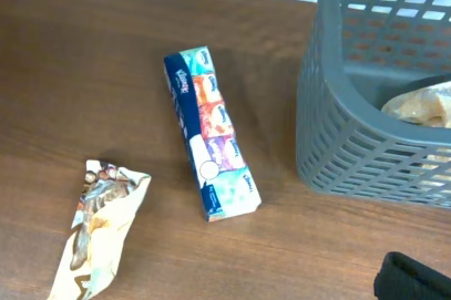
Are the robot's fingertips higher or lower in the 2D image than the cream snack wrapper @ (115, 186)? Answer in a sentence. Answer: In the 2D image, the robot's fingertips appear lower than the cream snack wrapper @ (115, 186).
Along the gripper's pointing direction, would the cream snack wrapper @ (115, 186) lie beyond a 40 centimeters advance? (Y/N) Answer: N
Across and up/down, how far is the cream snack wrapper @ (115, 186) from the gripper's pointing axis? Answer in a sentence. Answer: In the end effector's frame, pointing the fingers straight at the cream snack wrapper @ (115, 186) calls for a shift of 11 centimeters to the left and 18 centimeters down.
